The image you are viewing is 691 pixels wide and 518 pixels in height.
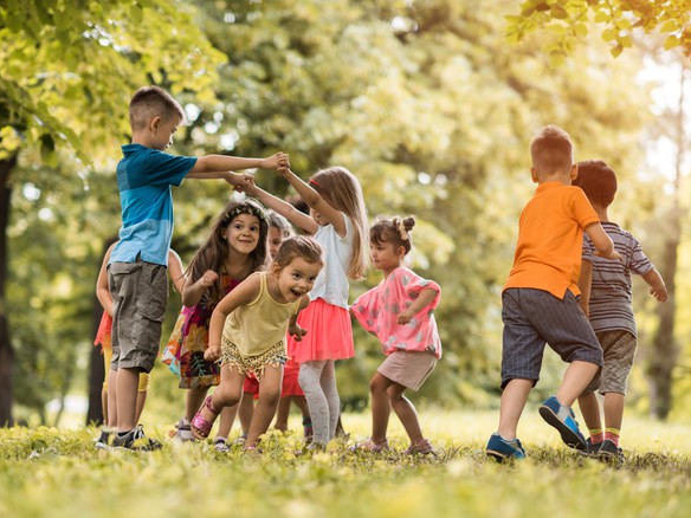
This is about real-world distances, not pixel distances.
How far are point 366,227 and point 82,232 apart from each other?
10026 mm

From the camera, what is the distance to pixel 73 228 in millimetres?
19696

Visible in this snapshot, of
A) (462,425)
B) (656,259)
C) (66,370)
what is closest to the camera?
(462,425)

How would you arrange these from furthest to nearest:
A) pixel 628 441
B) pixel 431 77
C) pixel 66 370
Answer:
pixel 66 370, pixel 431 77, pixel 628 441

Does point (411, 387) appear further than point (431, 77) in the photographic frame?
No

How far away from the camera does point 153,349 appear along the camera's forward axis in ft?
18.5

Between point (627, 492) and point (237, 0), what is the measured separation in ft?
40.8

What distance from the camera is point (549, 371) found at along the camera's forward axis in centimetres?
2093

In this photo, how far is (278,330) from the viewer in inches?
231

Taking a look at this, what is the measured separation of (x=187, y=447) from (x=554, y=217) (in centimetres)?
251

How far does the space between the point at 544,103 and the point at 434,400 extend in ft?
21.1

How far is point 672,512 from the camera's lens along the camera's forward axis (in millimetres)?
3200

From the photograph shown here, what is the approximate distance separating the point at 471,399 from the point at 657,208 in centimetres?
579

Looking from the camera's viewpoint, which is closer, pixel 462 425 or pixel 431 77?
pixel 462 425

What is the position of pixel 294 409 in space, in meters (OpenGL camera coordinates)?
(-1.09, -3.20, -18.89)

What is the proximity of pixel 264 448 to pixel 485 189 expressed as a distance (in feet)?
40.9

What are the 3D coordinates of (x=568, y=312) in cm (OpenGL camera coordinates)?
(132, -32, -527)

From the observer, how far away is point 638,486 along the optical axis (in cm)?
369

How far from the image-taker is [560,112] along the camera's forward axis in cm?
1776

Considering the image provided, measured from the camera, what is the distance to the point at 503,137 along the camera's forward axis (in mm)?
17418

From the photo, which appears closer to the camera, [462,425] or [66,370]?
[462,425]

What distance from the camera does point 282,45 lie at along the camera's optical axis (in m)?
14.3

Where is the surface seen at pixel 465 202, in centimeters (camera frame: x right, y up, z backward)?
(247, 115, -1831)
